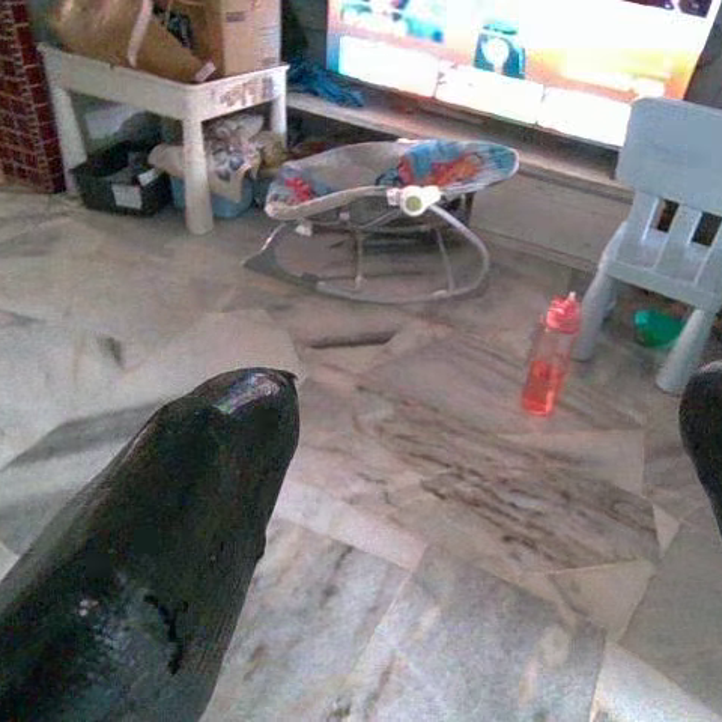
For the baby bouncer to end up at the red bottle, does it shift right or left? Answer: right
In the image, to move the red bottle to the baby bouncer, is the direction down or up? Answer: up
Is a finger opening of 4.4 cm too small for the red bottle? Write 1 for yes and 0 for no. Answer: 1
